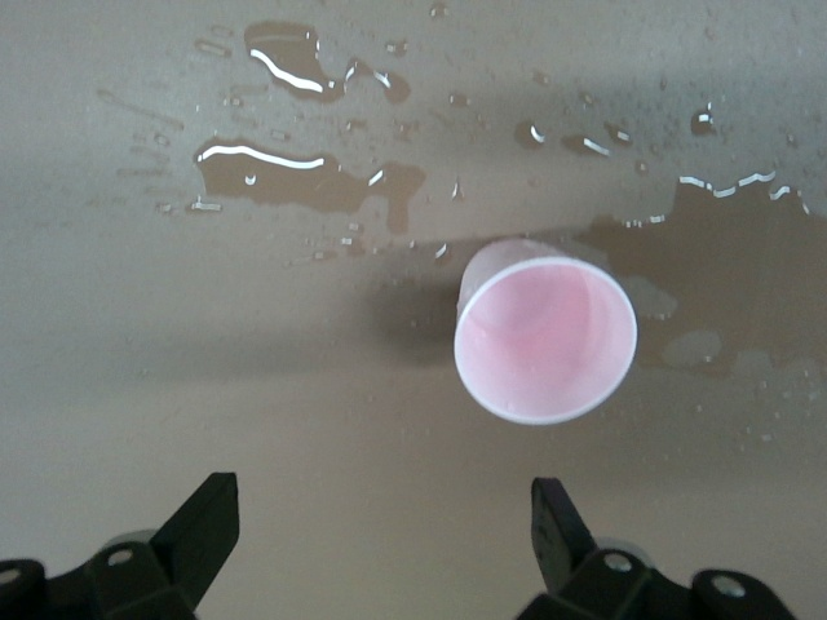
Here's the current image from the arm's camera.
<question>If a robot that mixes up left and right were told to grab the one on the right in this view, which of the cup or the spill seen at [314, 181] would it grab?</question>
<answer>the spill</answer>
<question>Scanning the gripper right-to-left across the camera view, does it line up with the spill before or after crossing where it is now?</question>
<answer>after</answer>
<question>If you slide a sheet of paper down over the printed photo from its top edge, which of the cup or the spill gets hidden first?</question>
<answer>the spill</answer>
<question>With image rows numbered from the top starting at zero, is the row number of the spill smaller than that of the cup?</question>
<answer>yes</answer>
